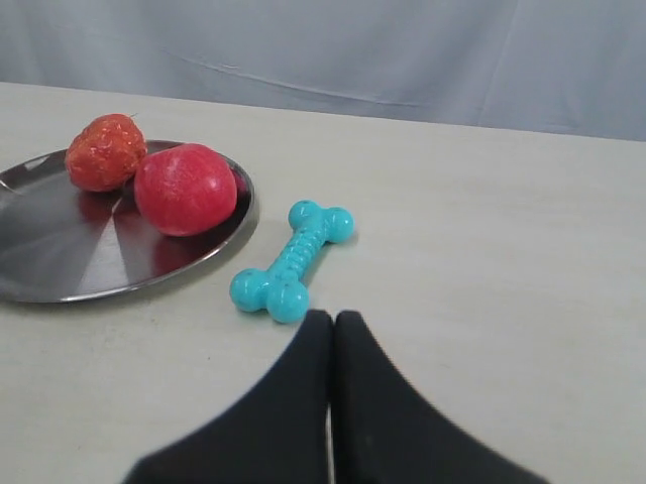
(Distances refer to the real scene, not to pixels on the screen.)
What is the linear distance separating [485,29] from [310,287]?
744mm

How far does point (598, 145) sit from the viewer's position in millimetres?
628

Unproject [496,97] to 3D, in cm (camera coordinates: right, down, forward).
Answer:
(34.9, -24.8, 100.2)

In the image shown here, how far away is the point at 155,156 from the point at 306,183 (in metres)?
0.17

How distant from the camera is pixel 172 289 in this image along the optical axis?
394mm

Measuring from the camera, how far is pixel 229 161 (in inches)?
21.38

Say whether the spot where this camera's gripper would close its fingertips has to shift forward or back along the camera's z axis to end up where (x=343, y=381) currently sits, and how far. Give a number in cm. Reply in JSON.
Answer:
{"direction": "back", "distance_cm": 2.9}

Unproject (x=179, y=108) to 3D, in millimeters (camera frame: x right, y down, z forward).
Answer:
(-200, -158, 700)

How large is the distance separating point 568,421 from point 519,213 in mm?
235

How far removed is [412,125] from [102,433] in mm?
517

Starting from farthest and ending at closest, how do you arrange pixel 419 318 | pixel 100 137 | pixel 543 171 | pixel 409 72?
pixel 409 72, pixel 543 171, pixel 100 137, pixel 419 318

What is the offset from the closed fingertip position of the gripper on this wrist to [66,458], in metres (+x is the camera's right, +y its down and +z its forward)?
(-0.144, 0.099, 0.160)

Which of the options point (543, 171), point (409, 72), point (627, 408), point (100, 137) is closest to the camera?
point (627, 408)

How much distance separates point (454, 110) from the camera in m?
1.04

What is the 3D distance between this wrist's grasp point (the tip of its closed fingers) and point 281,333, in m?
0.24

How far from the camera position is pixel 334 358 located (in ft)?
0.32

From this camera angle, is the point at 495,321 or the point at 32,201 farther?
the point at 32,201

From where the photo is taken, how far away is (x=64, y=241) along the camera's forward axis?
436mm

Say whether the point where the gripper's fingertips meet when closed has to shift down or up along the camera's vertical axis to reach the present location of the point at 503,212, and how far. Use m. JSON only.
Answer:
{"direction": "up", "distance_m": 0.043}

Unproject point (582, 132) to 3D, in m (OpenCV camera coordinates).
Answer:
(0.534, -0.181, 1.027)

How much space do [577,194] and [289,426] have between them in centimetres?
54.1

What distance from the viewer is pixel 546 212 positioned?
500 mm

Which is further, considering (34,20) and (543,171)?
(34,20)

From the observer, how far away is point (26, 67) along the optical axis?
1144 millimetres

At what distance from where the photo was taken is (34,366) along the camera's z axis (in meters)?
0.33

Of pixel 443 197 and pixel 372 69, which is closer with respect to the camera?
pixel 443 197

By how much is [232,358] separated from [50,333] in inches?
5.19
